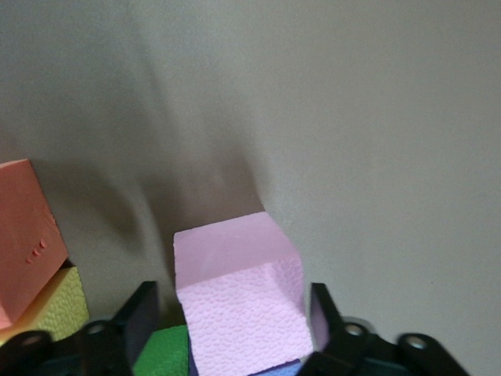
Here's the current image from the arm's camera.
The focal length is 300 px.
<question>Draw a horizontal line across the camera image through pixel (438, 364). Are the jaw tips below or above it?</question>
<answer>above</answer>
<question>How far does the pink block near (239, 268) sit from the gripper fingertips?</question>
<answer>4.3cm</answer>
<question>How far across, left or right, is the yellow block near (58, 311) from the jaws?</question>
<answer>left by 8.7cm</answer>
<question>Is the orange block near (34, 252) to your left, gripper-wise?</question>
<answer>yes</answer>
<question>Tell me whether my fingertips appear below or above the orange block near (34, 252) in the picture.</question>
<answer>below</answer>
